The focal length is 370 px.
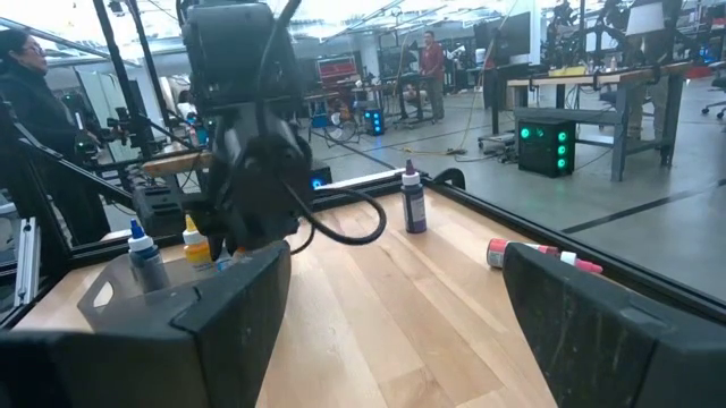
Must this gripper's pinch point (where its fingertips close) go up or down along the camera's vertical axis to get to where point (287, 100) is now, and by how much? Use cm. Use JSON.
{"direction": "up", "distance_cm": 10.2}

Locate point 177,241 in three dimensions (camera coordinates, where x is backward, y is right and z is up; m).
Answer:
(-0.712, -0.361, -0.076)

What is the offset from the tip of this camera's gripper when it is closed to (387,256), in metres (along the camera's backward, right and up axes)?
(-0.430, 0.026, -0.060)

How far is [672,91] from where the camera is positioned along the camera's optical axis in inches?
113.42

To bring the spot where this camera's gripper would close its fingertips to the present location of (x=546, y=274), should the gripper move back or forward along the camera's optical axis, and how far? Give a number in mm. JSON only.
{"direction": "back", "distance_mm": 24}

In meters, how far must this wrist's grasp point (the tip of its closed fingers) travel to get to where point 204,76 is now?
0.25

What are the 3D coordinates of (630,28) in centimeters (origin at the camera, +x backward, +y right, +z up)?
(-245.7, 181.7, 118.2)

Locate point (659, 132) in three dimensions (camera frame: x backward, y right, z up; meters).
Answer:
(-3.027, 2.484, 0.594)

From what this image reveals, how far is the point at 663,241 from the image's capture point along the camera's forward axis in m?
1.92

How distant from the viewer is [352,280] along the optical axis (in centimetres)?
48.8

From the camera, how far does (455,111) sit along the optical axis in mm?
4913

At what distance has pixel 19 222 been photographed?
63.1cm

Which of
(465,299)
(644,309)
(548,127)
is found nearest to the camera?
(644,309)

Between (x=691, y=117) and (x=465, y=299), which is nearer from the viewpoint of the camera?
(x=465, y=299)

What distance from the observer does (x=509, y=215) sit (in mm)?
578

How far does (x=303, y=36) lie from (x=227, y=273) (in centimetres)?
470.1

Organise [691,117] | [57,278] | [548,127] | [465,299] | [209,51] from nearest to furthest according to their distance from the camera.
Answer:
1. [209,51]
2. [465,299]
3. [57,278]
4. [548,127]
5. [691,117]

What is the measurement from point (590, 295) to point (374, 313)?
1.180ft

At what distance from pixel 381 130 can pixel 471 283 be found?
172.89 inches

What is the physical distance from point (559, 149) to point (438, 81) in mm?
1987

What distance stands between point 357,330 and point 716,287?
6.274ft

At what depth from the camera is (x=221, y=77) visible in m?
0.29

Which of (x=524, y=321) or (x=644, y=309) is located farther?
(x=524, y=321)

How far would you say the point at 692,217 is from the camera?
212.8cm

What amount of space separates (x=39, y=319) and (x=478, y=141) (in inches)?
156.09

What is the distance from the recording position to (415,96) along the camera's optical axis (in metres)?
4.67

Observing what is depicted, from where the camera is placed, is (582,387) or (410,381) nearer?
(582,387)
